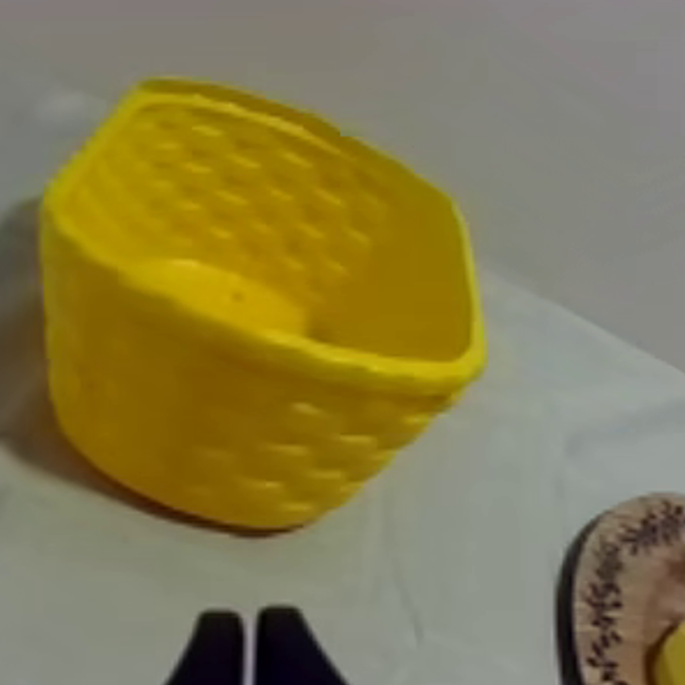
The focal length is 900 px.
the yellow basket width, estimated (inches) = 6.8
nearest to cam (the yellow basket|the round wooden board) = yellow basket
